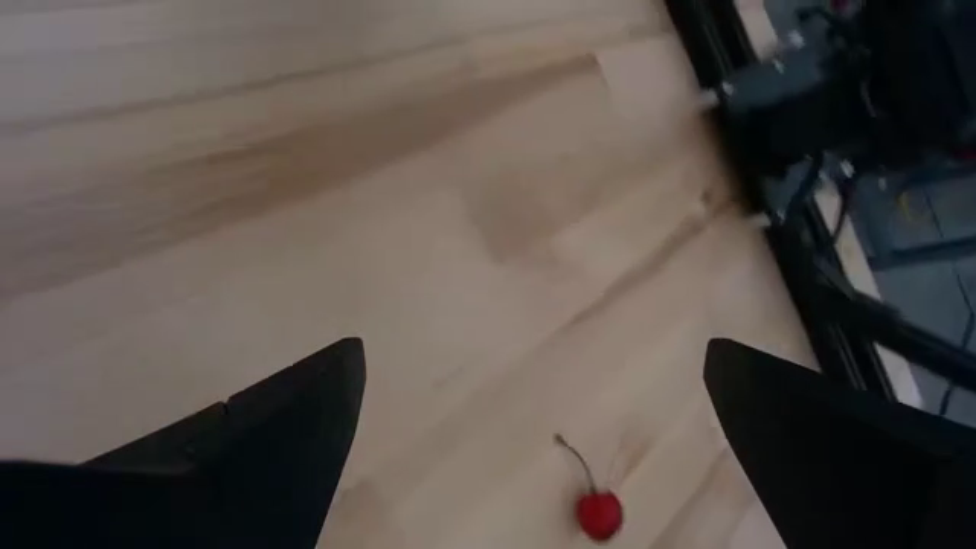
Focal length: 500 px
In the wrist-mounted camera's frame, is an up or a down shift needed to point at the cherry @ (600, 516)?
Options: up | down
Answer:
down
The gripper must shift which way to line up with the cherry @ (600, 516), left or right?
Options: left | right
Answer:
right
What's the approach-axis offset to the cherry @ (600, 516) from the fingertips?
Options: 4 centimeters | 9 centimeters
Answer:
9 centimeters
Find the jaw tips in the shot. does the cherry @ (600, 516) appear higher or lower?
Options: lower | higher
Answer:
lower
